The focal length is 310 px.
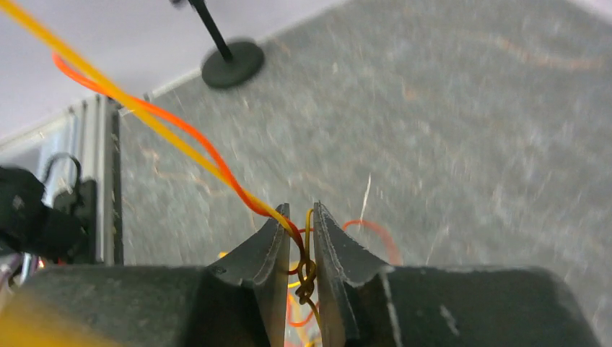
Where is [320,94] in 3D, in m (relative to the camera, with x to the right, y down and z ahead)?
(0.024, -0.118, 0.462)

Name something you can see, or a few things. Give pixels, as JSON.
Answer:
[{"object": "yellow strand", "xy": [175, 139]}]

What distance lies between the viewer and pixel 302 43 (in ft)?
1.75

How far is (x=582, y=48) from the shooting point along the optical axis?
0.39 meters

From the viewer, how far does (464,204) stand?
0.33m

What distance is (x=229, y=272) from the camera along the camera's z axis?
2.87 inches

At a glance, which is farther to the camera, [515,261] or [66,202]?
[66,202]

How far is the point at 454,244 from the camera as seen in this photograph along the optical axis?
0.31 m

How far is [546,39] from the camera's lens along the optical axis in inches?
16.02

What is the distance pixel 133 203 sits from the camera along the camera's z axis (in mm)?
451

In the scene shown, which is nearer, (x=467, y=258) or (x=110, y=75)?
(x=467, y=258)

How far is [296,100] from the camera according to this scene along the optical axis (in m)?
0.47

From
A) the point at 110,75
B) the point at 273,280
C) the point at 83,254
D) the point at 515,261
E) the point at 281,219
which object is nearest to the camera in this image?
the point at 273,280

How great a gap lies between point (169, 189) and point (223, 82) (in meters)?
0.20

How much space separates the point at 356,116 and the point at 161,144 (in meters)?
0.31

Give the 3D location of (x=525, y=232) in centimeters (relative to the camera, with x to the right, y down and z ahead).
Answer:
(21.5, 5.7, 30.1)

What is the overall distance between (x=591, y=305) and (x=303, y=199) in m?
0.28

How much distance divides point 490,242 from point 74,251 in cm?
50.2
